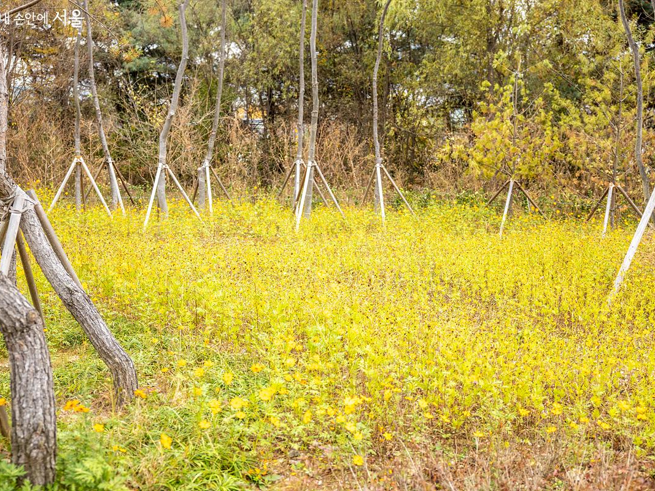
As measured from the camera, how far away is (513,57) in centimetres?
1236

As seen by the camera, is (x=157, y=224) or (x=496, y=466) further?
(x=157, y=224)

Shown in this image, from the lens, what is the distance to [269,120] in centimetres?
1588

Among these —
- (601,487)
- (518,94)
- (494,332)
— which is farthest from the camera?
(518,94)

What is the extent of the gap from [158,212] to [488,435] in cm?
677

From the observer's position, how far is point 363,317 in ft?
13.9

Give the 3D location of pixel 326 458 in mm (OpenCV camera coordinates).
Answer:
(-6, 1026, 2838)

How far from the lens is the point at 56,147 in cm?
1265

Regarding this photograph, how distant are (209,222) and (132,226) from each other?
1114 millimetres

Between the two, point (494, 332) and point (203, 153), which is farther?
point (203, 153)

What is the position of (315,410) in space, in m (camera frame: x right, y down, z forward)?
(-0.06, 0.86, 3.06)

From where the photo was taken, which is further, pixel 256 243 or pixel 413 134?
pixel 413 134

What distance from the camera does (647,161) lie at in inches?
418

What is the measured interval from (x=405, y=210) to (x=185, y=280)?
6.27m

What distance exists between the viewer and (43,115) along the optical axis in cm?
1284

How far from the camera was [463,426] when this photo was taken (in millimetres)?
3138

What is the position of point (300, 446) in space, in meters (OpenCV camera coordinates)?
(-0.13, 0.98, 2.87)

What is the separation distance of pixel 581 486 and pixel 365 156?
11939 millimetres

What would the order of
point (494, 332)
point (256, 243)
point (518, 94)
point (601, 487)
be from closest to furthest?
point (601, 487) → point (494, 332) → point (256, 243) → point (518, 94)

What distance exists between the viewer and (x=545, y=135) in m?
10.3

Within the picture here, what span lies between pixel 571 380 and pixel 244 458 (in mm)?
2007

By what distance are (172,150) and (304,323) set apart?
10.7 m

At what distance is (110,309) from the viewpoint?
474 centimetres
